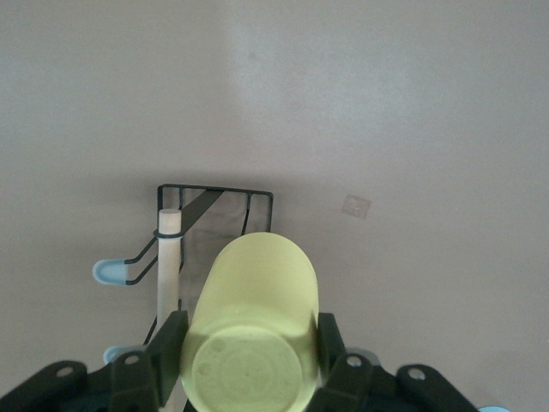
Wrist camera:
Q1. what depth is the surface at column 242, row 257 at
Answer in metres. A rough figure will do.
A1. Around 0.17 meters

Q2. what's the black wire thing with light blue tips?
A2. a wire rack

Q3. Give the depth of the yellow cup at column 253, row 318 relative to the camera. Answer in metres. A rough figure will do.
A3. Around 0.13 meters

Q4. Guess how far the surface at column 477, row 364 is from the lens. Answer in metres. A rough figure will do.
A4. Around 0.42 meters

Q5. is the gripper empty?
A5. no, it's got something between its fingers.

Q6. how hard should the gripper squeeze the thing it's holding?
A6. gently but firmly, so it doesn't slip

